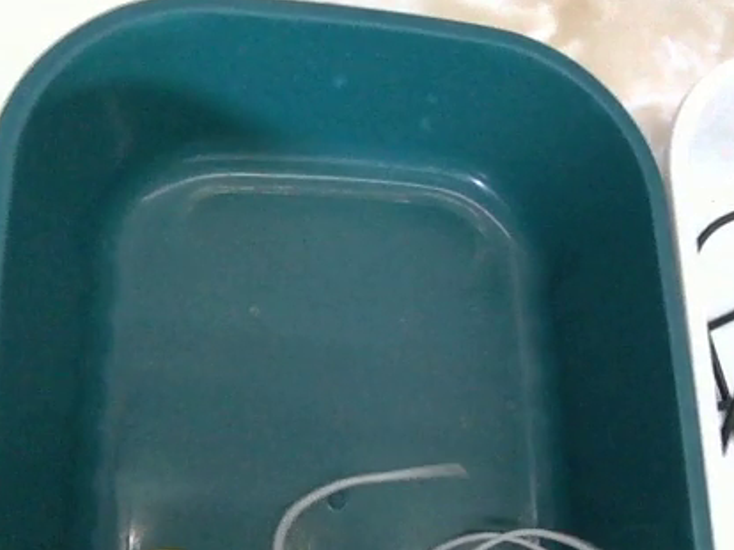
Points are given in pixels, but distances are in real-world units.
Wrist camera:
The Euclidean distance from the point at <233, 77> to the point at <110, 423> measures 4.0 inches.
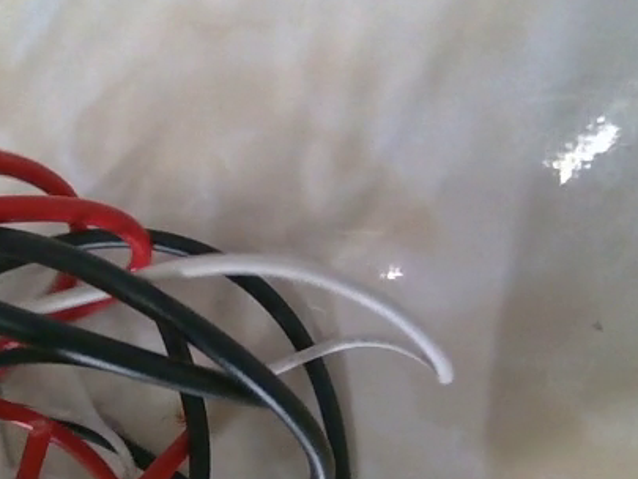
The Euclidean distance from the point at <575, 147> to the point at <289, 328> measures 2.0 inches.
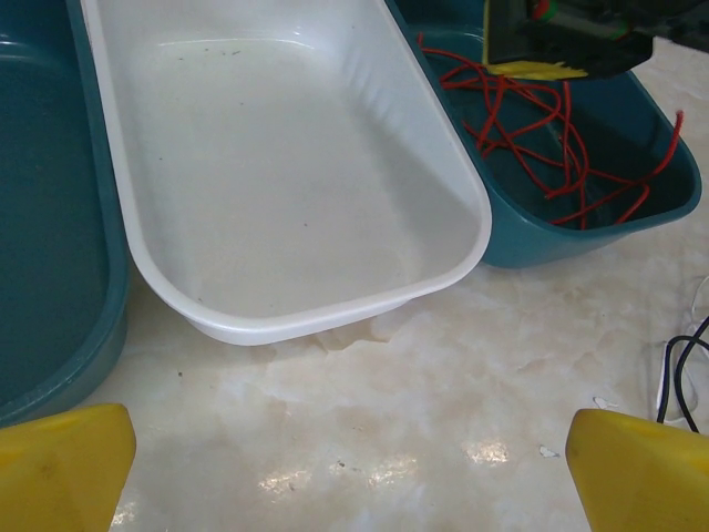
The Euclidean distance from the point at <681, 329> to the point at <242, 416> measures 11.6 inches.
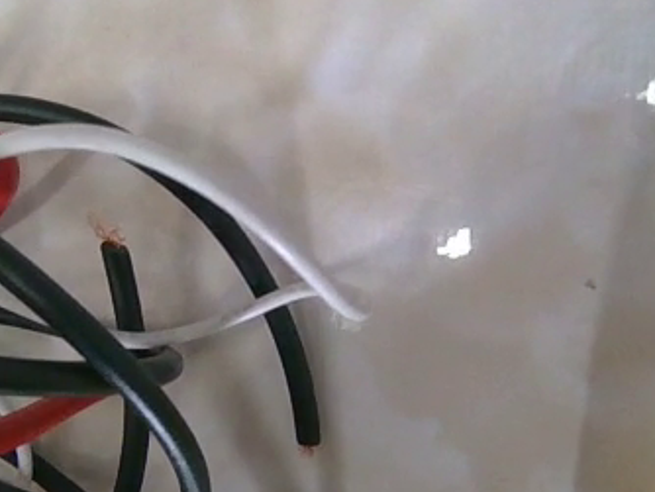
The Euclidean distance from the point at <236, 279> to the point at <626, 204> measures 1.9 inches.
